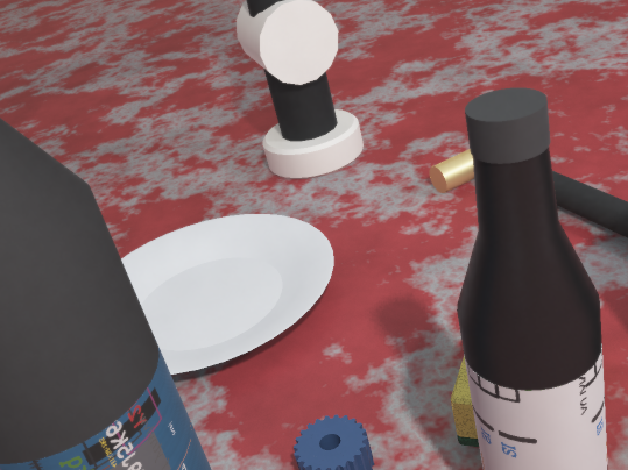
So which is further, the point at 570,199 or the gear near 333,456? -> My answer is the point at 570,199.
How far is the bottle near 14,307 away from the plate near 227,285? A rough figure will do. -> About 39cm apart.
How far do you reckon the gear near 333,456 is from the point at 207,436? A rough figure will do. -> It comes to 11cm.
What is the true 3D distance from the point at 89,438 to the point at 570,199? A rough figure will do. -> It's about 45cm.
is the bottle near 14,307 nearer to camera compared to the plate near 227,285 -> yes
Measure the straight-line distance from the point at 262,264 to the point at 461,401. A rough figure will do. -> Just about 28cm.
Find the depth of the point at 453,172. A rough figure will do. -> Its depth is about 70cm.
